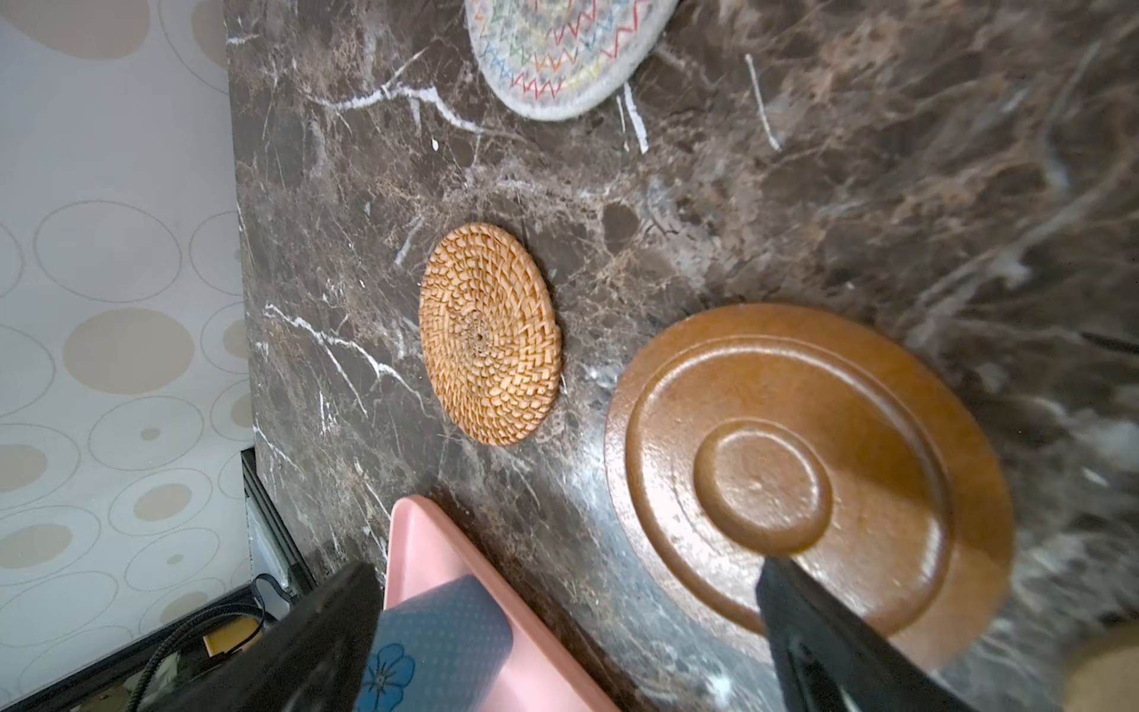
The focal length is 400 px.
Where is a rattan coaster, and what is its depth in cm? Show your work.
Location: (488, 327)
Edges: (456, 229), (520, 439)
Span in the image = sqrt((520 - 456)**2 + (439 - 229)**2) = 220 px
Physical span ~ 10.3 cm
Depth = focal length * physical span / span in the image = 400 * 10.3 / 220 = 18.7 cm
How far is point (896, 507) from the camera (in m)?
0.103
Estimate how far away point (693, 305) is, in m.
0.137
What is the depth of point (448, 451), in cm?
24.7
